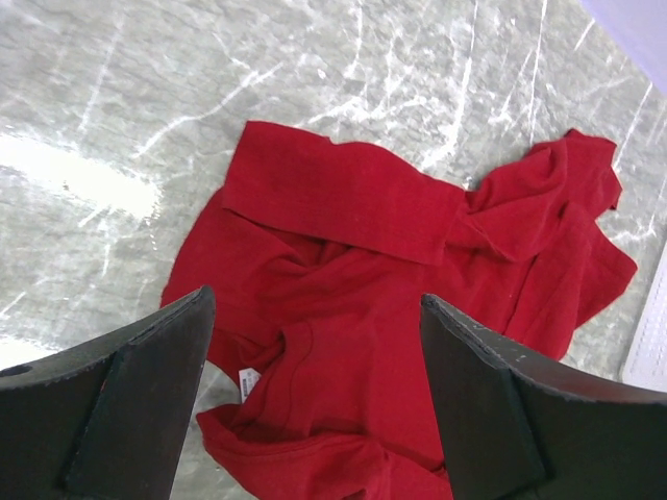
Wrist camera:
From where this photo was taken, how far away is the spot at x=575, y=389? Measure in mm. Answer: 66 mm
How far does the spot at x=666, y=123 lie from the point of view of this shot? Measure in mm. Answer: 589 mm
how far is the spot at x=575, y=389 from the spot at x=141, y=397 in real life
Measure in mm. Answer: 90 mm
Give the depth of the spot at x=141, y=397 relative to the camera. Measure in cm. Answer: 9.4 cm
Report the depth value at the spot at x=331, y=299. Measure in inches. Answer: 12.0 in
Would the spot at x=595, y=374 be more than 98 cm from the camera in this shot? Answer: no
